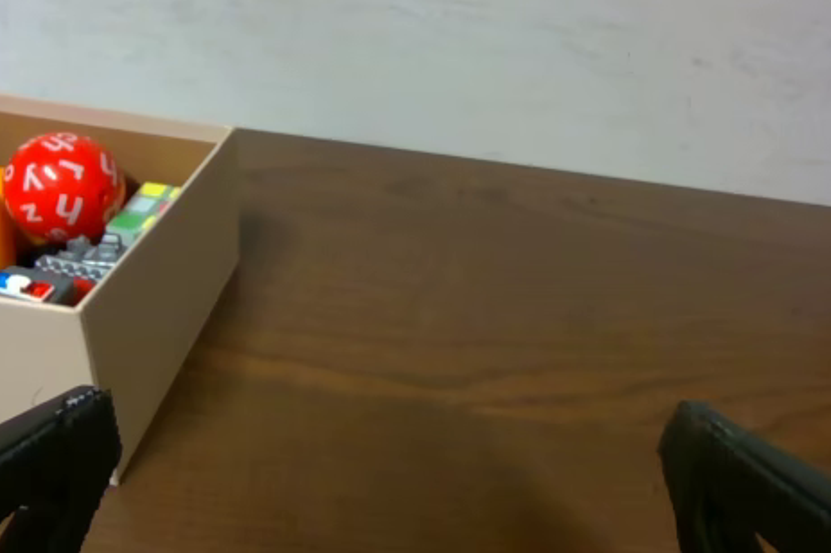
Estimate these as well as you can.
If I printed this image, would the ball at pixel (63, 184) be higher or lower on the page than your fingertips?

Higher.

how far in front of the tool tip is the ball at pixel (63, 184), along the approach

22.2 centimetres.

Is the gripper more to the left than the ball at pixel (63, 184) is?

No.

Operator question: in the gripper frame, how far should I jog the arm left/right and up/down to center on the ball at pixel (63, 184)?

17.5 centimetres left / 3.8 centimetres down.

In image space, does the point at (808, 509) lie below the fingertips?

Yes.

